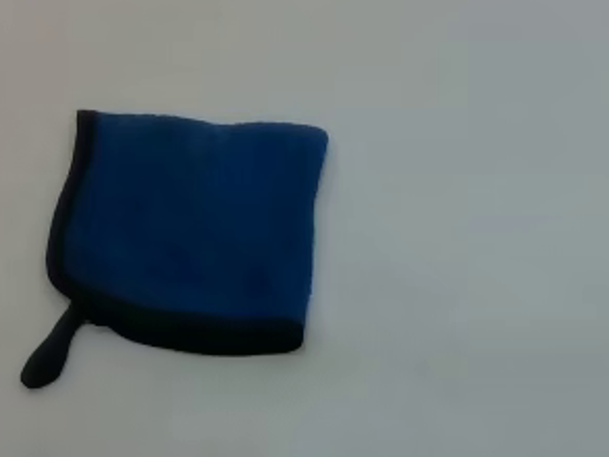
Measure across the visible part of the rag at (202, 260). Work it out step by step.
Real size ≈ 11.5 cm
Opposite edges: (48, 244), (313, 273)
Size in the image = √((313 − 48)² + (273 − 244)²) = 267 px
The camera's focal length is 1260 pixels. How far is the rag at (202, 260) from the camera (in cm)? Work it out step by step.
Distance = focal length × real size / size in the image = 1260 × 11.5 / 267 = 54.3 cm
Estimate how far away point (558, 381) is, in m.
0.542
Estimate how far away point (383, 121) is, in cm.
60.8
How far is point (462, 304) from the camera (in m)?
0.558
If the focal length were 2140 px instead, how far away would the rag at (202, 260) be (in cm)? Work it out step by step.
Distance = focal length × real size / size in the image = 2140 × 11.5 / 267 = 92.2 cm
